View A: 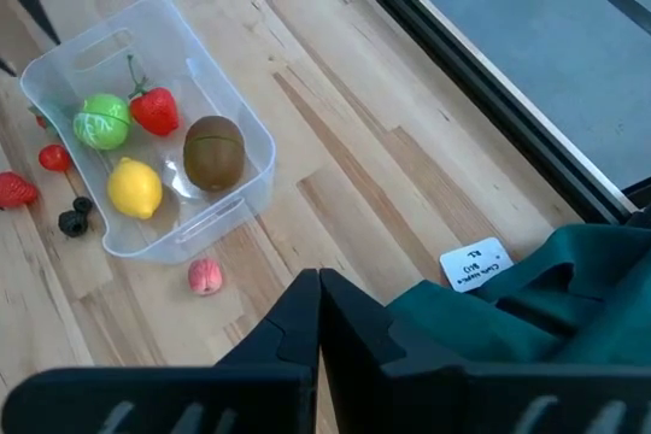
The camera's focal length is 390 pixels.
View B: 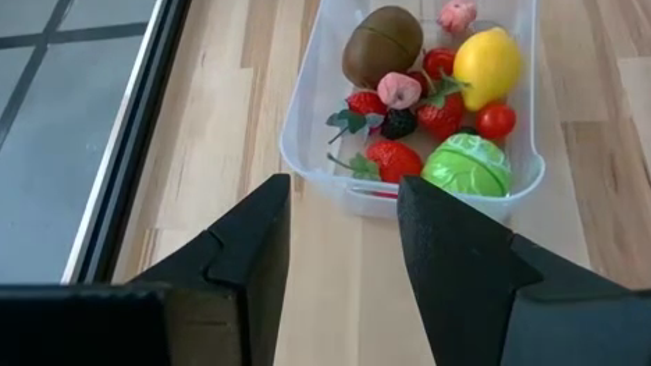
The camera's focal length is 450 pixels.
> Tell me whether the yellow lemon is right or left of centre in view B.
right
